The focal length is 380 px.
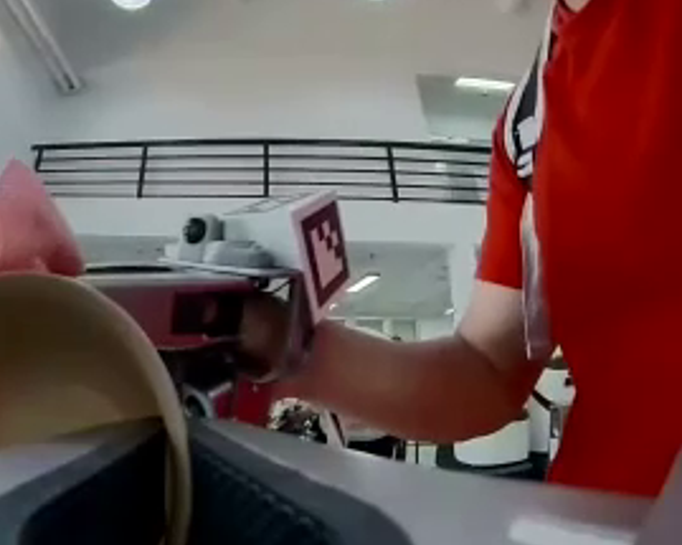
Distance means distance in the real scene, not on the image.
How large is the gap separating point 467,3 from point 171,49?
4473 mm

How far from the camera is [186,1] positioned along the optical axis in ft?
13.848

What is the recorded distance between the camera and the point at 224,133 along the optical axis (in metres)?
4.216

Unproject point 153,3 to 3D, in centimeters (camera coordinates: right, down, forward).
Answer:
(-222.8, -371.8, 404.4)

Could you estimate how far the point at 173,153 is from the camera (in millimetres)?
4013

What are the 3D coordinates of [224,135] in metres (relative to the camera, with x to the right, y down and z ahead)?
(-1.280, -1.619, 4.205)

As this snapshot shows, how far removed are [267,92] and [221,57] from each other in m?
0.843

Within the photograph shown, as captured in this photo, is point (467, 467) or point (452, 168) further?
point (452, 168)

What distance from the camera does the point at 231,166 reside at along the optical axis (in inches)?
164.65

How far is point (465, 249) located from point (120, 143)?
4121 mm

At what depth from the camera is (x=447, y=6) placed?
5.455 metres

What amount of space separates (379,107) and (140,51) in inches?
128.80

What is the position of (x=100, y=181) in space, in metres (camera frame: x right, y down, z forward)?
(-2.694, -1.059, 3.710)

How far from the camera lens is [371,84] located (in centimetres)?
489.0

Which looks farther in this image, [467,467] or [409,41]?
[409,41]

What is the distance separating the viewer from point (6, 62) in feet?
8.777

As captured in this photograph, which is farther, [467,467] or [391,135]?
[391,135]

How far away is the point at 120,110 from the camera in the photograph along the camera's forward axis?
393.2 centimetres

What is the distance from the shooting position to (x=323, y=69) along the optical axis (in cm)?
476.2

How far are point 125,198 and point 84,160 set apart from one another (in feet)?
2.694

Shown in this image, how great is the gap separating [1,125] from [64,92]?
4.251ft
